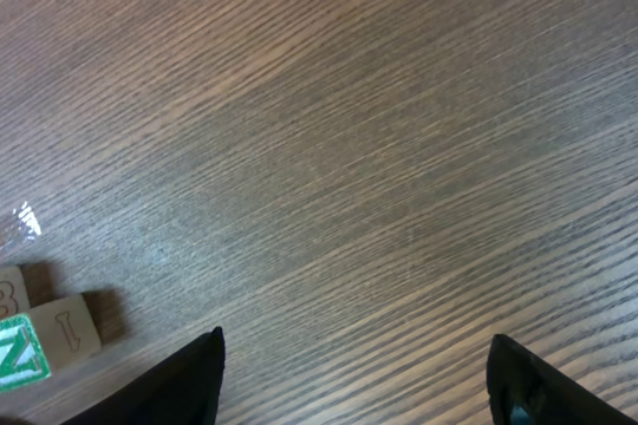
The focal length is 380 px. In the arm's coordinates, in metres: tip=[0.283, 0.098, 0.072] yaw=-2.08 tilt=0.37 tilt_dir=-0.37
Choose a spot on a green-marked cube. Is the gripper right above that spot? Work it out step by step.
Green-marked cube: pixel (13, 360)
Spot straight below the gripper: (366, 275)
Error right in the image ≈ -0.149 m
Error up in the image ≈ -0.034 m
Image right, in the arm's axes = (cos(yaw), sin(yaw)) = (cos(-2.08), sin(-2.08)) = (-0.487, -0.873)
Image up, in the arm's axes = (-sin(yaw), cos(yaw)) = (0.873, -0.487)
Move = error right × image right + error up × image up = -0.149 × (-0.487, -0.873) + (-0.034) × (0.873, -0.487) = (0.043, 0.147) m
Goal = tip + move = (0.283, 0.098) + (0.043, 0.147) = (0.326, 0.245) m
Distance to move = √(0.043² + 0.147²) = 0.153 m
Lined up (within 0.02 m)? 0.153 ≥ 0.02, so no
